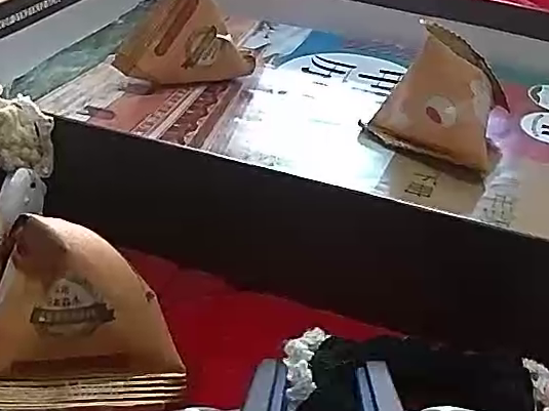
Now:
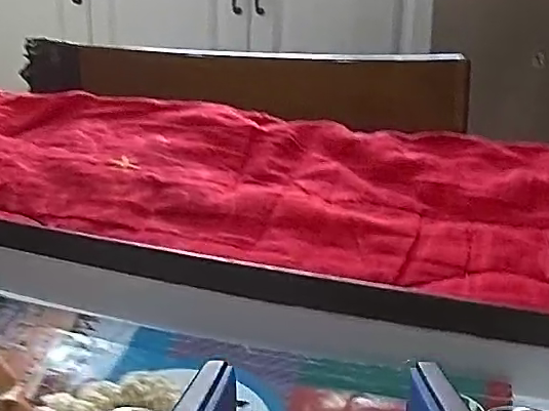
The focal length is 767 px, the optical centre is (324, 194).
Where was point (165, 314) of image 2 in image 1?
[335, 21]
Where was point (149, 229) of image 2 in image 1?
out of view
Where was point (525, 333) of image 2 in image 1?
out of view
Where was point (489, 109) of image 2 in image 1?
out of view
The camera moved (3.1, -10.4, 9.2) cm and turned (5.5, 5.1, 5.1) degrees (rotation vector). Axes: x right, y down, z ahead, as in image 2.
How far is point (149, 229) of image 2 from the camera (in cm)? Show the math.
Match in image 1: out of view, so can't triangulate
Depth ≈ 41.6 cm
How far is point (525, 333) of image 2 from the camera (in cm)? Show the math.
Match in image 1: out of view, so can't triangulate
Depth ≈ 28.8 cm
